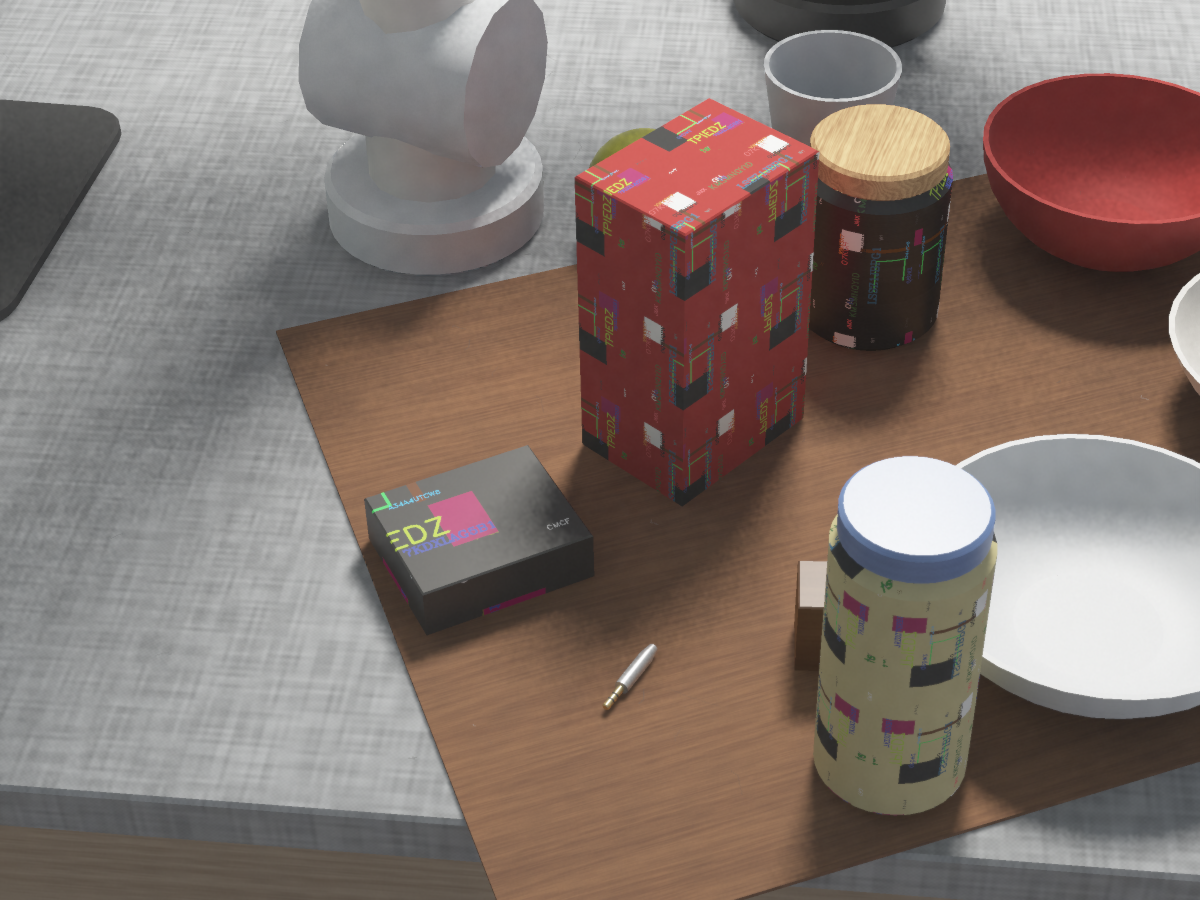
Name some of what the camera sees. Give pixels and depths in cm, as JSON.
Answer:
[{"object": "box", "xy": [694, 296], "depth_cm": 97.0}, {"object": "plug", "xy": [631, 674], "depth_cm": 95.7}]

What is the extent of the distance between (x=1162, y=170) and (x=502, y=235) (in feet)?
1.260

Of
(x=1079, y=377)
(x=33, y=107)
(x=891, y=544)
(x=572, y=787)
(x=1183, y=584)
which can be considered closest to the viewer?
(x=891, y=544)

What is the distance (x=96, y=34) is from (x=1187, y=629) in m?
0.823

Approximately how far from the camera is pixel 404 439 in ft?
3.582

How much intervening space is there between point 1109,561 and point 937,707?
194 millimetres

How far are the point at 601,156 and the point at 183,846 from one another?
3.311 ft

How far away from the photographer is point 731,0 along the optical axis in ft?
4.691

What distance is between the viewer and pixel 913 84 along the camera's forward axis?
1.346 m

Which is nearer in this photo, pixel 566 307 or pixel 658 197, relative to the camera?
pixel 658 197

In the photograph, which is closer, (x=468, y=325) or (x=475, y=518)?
(x=475, y=518)

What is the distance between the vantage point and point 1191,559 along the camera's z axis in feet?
3.268

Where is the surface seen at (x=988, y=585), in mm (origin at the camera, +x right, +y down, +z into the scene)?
(151, 53, 828)

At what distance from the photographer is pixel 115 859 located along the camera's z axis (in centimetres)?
194.6

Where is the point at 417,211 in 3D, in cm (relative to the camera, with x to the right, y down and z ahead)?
(-10.2, -13.3, 118.8)

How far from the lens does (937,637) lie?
82.6 cm

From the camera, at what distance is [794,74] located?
1243 millimetres

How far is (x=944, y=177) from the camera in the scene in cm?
109.3
